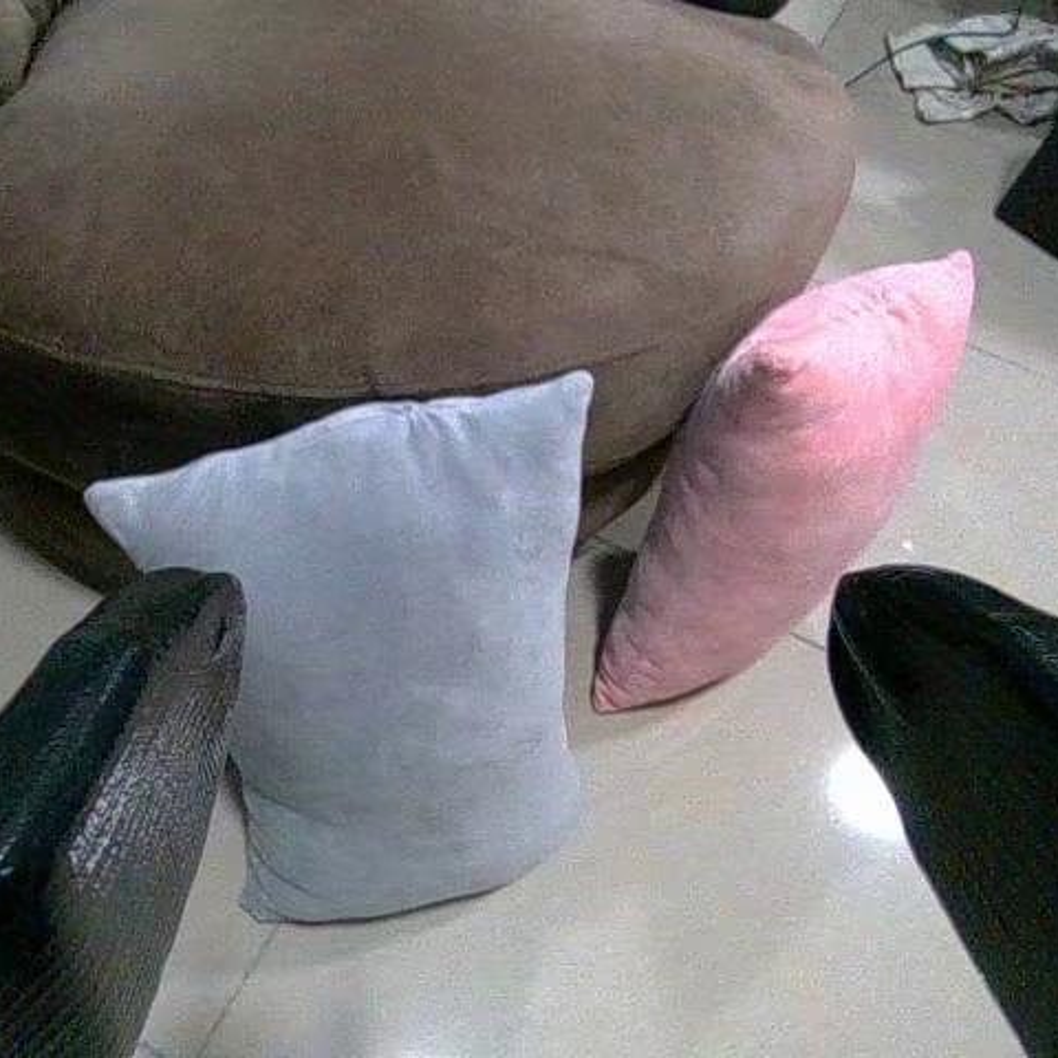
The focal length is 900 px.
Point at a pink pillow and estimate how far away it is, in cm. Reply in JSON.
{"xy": [796, 450], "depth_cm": 58.9}
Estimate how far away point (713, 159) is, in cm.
63.2
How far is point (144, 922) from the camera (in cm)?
7.4
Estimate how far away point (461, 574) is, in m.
0.501
